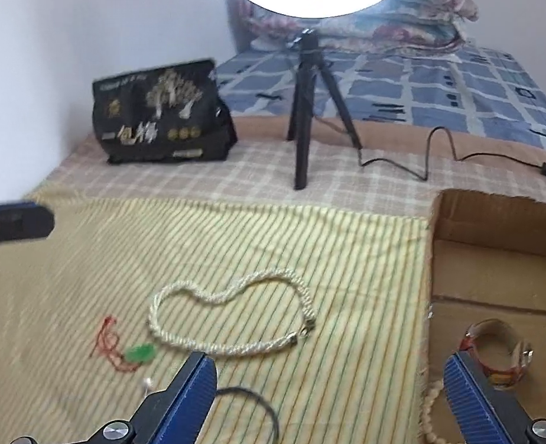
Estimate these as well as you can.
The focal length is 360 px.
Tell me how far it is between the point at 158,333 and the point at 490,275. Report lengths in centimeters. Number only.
30.8
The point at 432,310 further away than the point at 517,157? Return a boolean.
false
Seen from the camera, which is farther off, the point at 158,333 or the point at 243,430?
point at 158,333
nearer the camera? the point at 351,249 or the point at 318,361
point at 318,361
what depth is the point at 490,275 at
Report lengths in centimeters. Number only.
29.3
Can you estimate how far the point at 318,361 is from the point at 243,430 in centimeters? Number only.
7.9
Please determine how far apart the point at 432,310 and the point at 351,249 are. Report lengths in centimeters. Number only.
10.4
